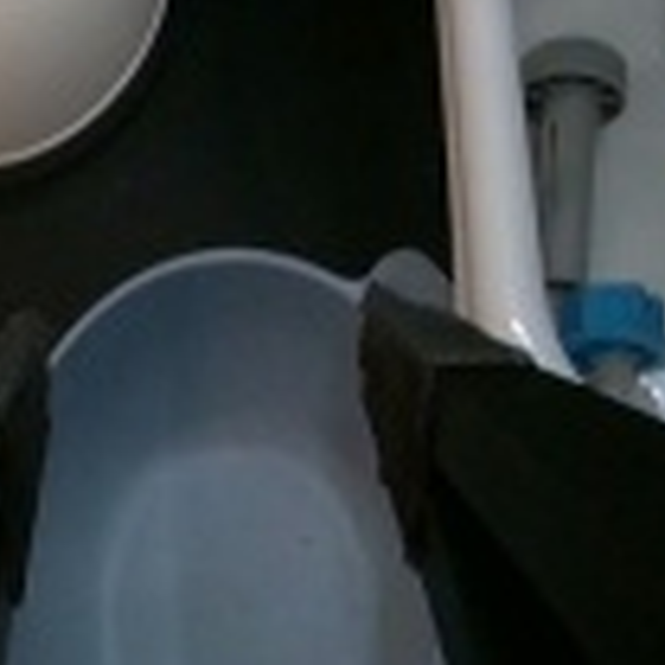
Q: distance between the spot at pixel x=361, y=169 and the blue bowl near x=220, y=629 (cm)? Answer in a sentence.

The spot at pixel x=361, y=169 and the blue bowl near x=220, y=629 sit about 12.3 cm from each other.

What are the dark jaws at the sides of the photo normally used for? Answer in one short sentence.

They are used to grip and hold objects.

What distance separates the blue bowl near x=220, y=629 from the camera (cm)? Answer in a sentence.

In camera coordinates, the blue bowl near x=220, y=629 has a depth of 28.1 cm.

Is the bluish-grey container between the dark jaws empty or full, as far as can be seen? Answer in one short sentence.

The container looks empty.

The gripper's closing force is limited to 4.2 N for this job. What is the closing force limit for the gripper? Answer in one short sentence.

The closing force limit is 4.2 N.

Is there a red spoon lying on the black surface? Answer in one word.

No

